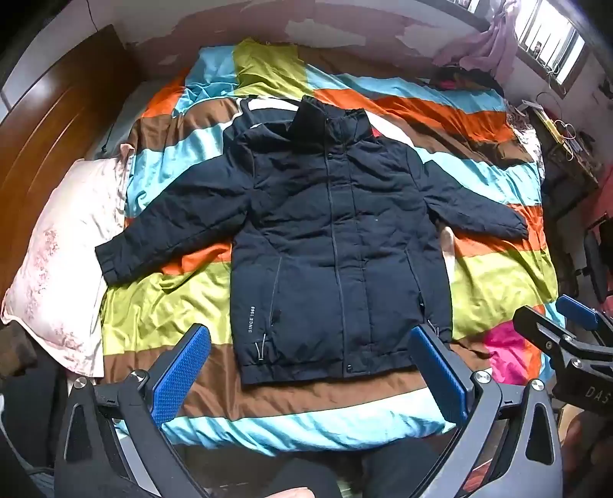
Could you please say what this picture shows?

A dark navy jacket is laid out flat with its sleeves spread on a bed with a colourful striped cover, with robotic gripper arms visible at the lower edges.

How far away does point <419, 258> sit from the point where this was shot in millimeters?

542

Can you tell if the dark navy jacket at <326, 237> is more than 860mm away from the camera? (yes/no)

No.

Which has the larger depth value, point <319, 436> or point <473, 182>?

point <473, 182>

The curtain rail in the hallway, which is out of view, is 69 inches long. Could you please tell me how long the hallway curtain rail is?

The hallway curtain rail is 69 inches long.

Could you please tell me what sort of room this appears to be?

It appears to be a bedroom.

Let me know the depth of the colourful striped cover at <498, 276>. Give it in millimeters.

529

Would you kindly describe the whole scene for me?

A dark zip-up jacket lies spread out on a bed covered in bright blue, green, orange and brown stripes, with a pale floral pillow beside a wooden headboard on the left. Black gripper arms with blue pads reach in from the bottom and right. Behind the bed are a wall with patchy pink paint and a window with a light purple curtain.

